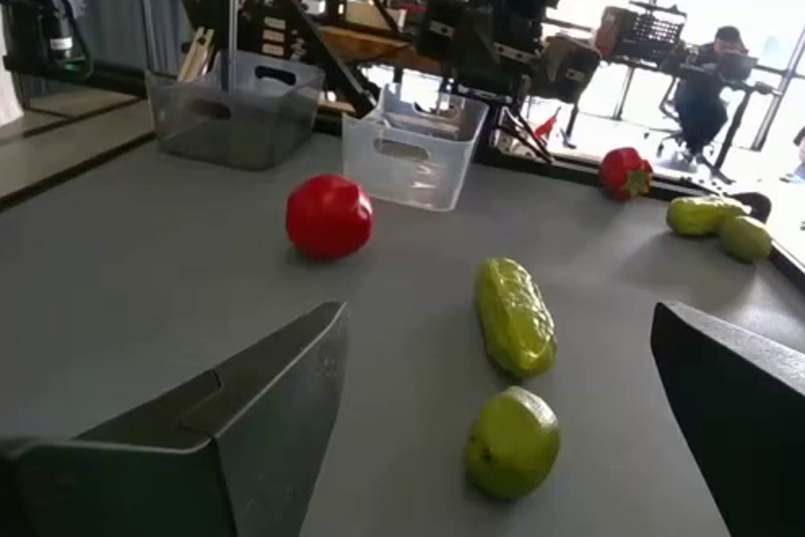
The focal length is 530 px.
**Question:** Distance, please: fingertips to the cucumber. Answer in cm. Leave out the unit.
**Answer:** 24.4

